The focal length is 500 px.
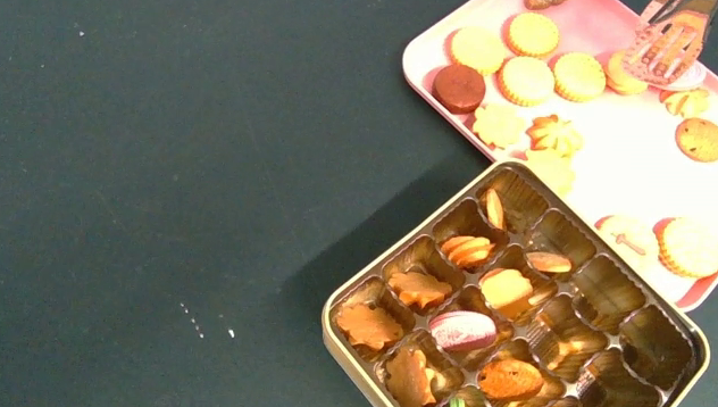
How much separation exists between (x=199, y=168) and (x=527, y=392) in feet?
0.929

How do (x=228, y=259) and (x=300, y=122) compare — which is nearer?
(x=228, y=259)

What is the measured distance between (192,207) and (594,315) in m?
0.302

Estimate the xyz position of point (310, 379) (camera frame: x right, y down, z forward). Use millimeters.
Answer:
(-33, 119, 332)

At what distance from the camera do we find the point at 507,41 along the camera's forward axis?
1.479ft

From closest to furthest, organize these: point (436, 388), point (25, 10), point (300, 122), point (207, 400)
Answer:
point (436, 388) < point (207, 400) < point (300, 122) < point (25, 10)

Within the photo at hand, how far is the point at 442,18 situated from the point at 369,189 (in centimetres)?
18.9

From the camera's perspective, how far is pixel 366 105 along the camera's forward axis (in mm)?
420

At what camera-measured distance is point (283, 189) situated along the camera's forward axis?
385mm

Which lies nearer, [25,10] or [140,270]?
[140,270]

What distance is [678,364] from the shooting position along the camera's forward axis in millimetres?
312

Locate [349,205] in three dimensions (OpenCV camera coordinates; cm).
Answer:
(-0.8, 0.1, 38.4)

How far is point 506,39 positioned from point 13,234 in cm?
43.7

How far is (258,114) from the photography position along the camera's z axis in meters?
0.410

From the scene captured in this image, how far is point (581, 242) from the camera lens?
0.335m

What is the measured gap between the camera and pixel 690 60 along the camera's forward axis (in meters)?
0.402

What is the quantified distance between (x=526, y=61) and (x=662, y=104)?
0.417 feet

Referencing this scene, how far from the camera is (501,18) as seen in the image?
0.465 m

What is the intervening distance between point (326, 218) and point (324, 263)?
35 mm

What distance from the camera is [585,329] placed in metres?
0.315

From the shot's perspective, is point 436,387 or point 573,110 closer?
point 436,387

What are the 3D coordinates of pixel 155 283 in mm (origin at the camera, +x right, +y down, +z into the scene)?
(-146, 57, 351)

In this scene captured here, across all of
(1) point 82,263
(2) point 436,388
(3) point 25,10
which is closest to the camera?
(2) point 436,388
